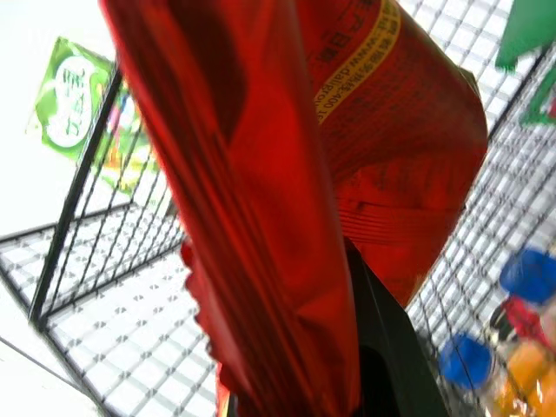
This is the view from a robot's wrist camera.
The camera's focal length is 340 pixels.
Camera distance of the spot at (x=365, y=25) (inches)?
~2.6 inches.

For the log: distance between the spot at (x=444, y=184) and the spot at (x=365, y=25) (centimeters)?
~6.5 centimeters.

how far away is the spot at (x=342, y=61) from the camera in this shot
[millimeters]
~69 millimeters.

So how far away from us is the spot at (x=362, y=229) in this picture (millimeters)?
~106 millimeters.

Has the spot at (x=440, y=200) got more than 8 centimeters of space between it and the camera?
Yes.

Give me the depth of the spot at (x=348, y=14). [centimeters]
~6.3 centimeters.

